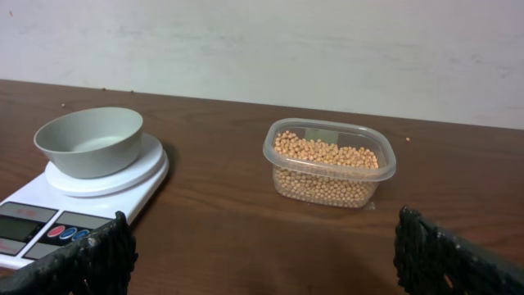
Can you tell how far the white scale seen at (62,205) is from the camera?
Answer:
296 millimetres.
Checking: how far is the bowl seen at (88,140) from my camera right now?
Answer:
370 millimetres.
In which direction and by how much should the end effector translate sideways to align with the bowl seen at (88,140)?
Answer:
Left 243 millimetres.
